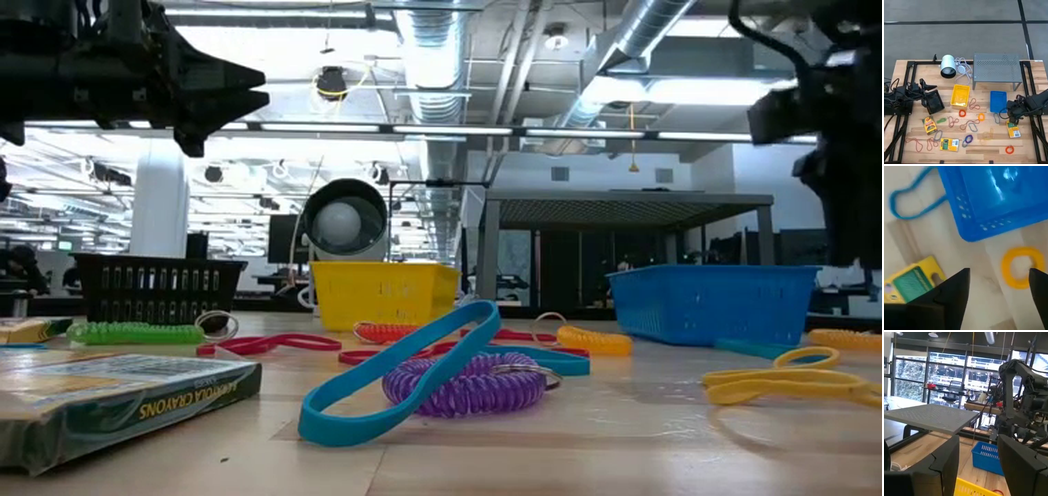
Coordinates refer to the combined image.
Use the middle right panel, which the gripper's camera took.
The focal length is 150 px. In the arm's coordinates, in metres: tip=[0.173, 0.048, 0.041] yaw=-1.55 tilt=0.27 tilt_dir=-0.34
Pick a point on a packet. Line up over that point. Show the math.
Packet: pixel (903, 285)
Where the gripper would land: (990, 259)
Error right in the image ≈ -0.092 m
Error up in the image ≈ -0.025 m
Image right, in the arm's axes = (cos(yaw), sin(yaw)) = (cos(-1.55), sin(-1.55)) = (0.021, -1.000)
Image up, in the arm's axes = (-sin(yaw), cos(yaw)) = (1.000, 0.021)
Move = error right · image right + error up · image up = -0.092 · (0.021, -1.000) + (-0.025) · (1.000, 0.021) = (-0.027, 0.091) m
Target = tip + move = (0.173, 0.048) + (-0.027, 0.091) = (0.146, 0.139) m
Distance to move = √((-0.027)² + 0.091²) = 0.095 m
Lined up to begin with (within 0.02 m)? 0.095 ≥ 0.02, so no
